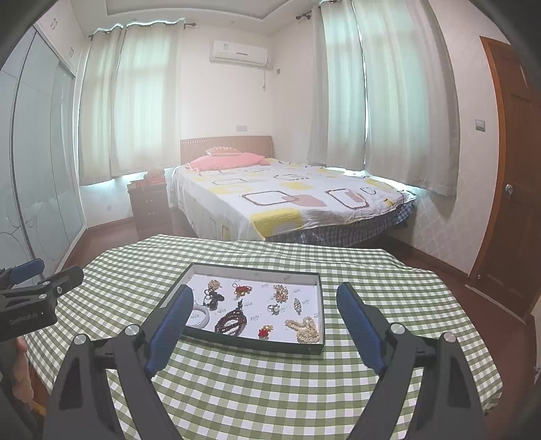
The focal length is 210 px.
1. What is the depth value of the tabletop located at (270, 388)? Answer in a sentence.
Looking through the camera, the tabletop located at (270, 388) is about 9.9 inches away.
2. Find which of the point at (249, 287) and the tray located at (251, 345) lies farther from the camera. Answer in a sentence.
Of the point at (249, 287) and the tray located at (251, 345), the more remote from the camera is the point at (249, 287).
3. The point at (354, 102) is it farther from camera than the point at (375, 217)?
yes
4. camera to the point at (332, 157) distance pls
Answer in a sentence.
The point at (332, 157) is at a depth of 76.5 inches.
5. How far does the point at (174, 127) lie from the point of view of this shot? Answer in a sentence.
The point at (174, 127) has a depth from the camera of 83.1 inches.
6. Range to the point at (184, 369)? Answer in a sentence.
From where the picture was taken, the point at (184, 369) is about 10.9 inches away.
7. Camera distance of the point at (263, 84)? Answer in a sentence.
The range from the camera to the point at (263, 84) is 101.4 inches.
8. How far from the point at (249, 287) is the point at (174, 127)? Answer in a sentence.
Measured point to point, the point at (174, 127) and the point at (249, 287) are 94.0 inches apart.
